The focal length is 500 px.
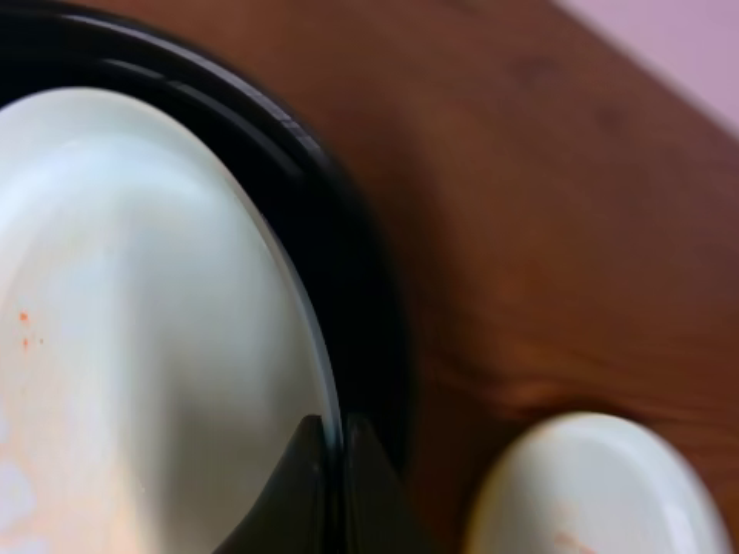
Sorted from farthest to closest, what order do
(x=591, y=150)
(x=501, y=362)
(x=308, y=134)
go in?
(x=591, y=150) > (x=501, y=362) > (x=308, y=134)

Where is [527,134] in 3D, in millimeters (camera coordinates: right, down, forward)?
(118, -108, 388)

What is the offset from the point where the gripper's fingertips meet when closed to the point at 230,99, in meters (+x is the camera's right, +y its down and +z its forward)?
(-0.068, -0.132, 0.172)

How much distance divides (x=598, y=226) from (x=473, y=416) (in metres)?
0.19

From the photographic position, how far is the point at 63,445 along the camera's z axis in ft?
0.39

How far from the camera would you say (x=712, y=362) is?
42.5cm

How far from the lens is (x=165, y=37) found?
26.3 cm

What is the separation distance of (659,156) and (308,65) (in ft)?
1.06

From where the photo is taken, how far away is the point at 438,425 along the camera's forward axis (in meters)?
0.30

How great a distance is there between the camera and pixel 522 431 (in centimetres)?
32.7

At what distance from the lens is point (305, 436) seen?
0.08 metres

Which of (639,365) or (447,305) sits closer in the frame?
(447,305)

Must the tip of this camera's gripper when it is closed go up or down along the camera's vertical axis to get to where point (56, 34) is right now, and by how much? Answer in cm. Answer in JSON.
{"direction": "up", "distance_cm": 15.5}

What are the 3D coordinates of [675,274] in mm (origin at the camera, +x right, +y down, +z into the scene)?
(249, -2, 429)

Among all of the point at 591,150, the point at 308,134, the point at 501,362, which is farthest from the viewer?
the point at 591,150

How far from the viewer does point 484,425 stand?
0.32 meters

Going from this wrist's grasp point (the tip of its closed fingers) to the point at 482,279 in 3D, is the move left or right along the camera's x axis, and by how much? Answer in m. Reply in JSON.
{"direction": "right", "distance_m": 0.083}

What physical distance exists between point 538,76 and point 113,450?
0.41 metres

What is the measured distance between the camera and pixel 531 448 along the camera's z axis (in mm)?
318

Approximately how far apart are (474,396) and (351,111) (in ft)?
0.65

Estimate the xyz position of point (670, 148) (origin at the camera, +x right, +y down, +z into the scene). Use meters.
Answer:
(0.266, -0.114, 0.464)

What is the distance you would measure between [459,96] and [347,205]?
0.473 feet

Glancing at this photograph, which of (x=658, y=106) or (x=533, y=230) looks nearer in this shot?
(x=533, y=230)

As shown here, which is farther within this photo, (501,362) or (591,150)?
(591,150)

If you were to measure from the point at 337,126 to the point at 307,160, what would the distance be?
1.95 inches

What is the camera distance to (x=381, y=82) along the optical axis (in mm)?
339

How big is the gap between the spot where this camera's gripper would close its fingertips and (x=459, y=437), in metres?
0.23
